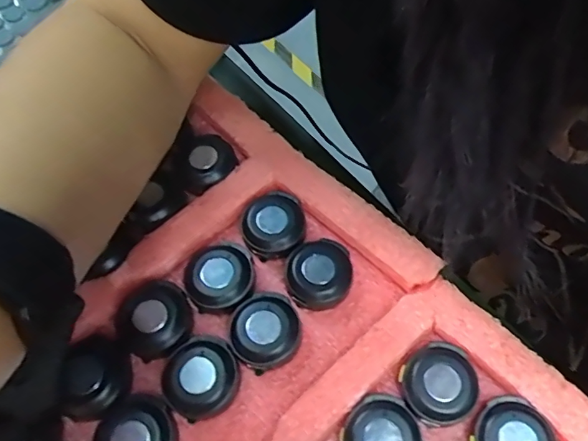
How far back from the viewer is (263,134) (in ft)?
0.81

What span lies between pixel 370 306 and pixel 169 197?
4.17 inches

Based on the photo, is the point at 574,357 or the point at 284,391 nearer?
the point at 284,391

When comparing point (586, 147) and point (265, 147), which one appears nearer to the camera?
point (586, 147)

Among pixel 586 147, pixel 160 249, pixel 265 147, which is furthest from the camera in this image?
pixel 265 147

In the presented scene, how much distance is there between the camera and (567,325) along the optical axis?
0.25m

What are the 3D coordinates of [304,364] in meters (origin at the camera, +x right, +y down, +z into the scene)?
(0.005, 0.059, 0.206)

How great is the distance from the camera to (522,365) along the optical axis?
0.19 meters

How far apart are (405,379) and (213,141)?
0.461 feet

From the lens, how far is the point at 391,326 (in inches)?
7.94

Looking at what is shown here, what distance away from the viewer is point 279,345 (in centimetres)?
19.9

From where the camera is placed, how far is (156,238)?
0.23 m

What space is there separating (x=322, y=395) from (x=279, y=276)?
5.7cm

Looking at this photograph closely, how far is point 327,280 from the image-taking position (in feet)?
0.69

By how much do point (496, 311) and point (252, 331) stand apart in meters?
0.14

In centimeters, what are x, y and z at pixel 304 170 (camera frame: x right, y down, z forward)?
(0.5, -2.3, 23.6)

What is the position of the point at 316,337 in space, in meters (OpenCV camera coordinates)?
(0.009, 0.049, 0.211)

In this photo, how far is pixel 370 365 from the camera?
0.638 ft

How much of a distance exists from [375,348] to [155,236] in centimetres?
10.7

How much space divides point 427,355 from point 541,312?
0.315 feet

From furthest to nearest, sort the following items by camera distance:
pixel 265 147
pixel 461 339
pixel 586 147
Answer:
pixel 265 147 → pixel 461 339 → pixel 586 147

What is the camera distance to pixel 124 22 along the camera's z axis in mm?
208

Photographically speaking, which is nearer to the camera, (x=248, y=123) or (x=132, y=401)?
(x=132, y=401)
